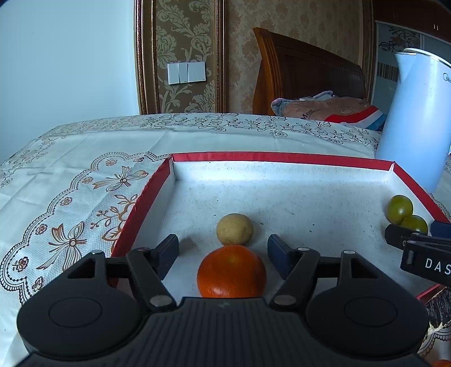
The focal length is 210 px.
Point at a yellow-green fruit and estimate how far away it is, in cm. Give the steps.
Location: (234, 228)
Opposite edges: (216, 229), (253, 228)
Span in the image = √((253 − 216)² + (229 − 228)²) = 37 px
Physical span ≈ 2.9 cm
Depth = focal length × physical span ÷ span in the image = 210 × 2.9 ÷ 37 = 16.5 cm
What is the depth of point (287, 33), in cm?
106.0
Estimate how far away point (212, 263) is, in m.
0.12
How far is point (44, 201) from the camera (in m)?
0.21
